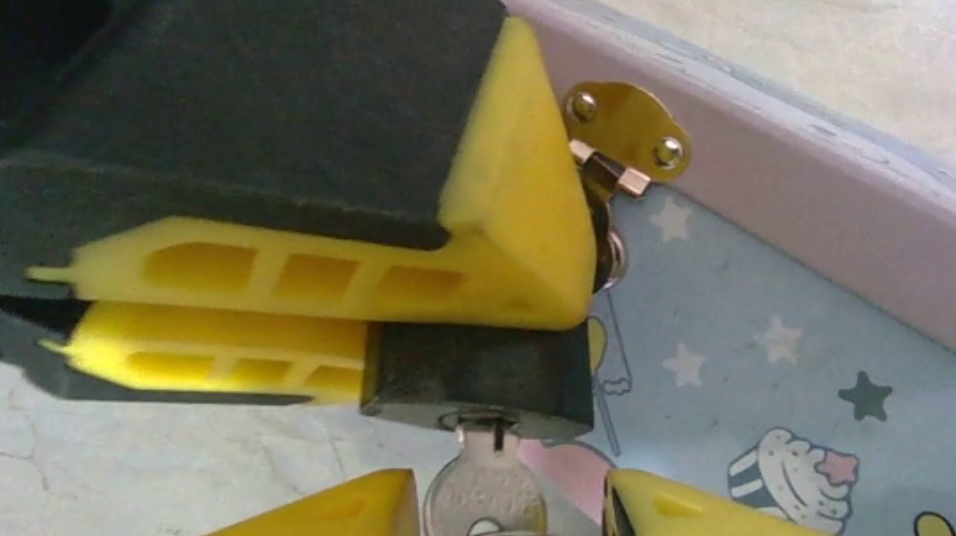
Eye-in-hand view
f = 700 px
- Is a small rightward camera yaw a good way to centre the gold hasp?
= yes
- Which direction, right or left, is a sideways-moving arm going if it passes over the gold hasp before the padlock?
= left
